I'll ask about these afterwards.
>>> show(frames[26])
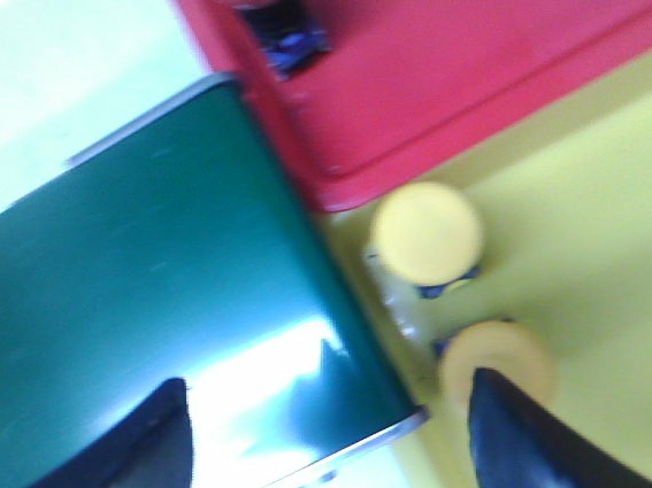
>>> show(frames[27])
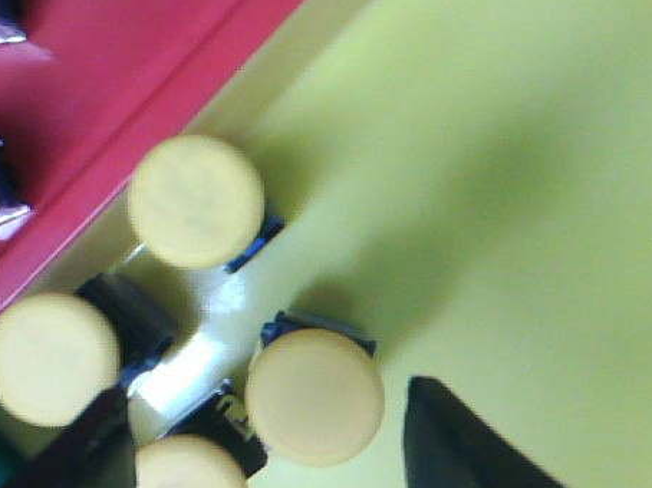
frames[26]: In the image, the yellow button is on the right.
